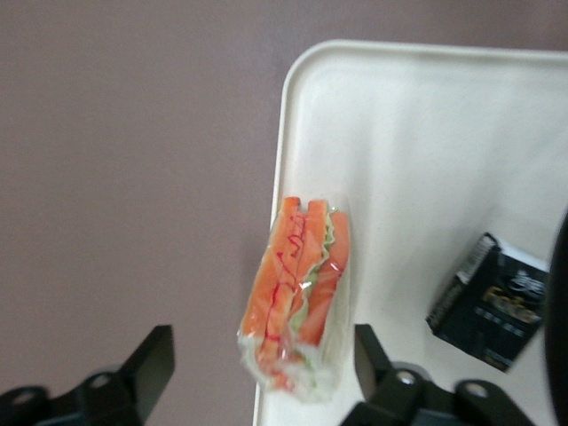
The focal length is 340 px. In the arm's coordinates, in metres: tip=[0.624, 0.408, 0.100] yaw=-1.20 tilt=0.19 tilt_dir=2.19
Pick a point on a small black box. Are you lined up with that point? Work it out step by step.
Small black box: pixel (493, 301)
Going straight down, the gripper lands at: (277, 307)
Gap right in the picture ≈ 0.121 m
Gap up in the picture ≈ -0.009 m
Picture right, in the arm's axes = (cos(yaw), sin(yaw)) = (cos(-1.20), sin(-1.20)) = (0.362, -0.932)
Picture up, in the arm's axes = (-sin(yaw), cos(yaw)) = (0.932, 0.362)
Move = gap right × picture right + gap up × picture up = 0.121 × (0.362, -0.932) + (-0.009) × (0.932, 0.362) = (0.035, -0.116) m
Goal = tip + move = (0.624, 0.408) + (0.035, -0.116) = (0.659, 0.292) m
Distance to move = √(0.035² + (-0.116)²) = 0.121 m
Lined up (within 0.02 m)? 0.121 ≥ 0.02, so no
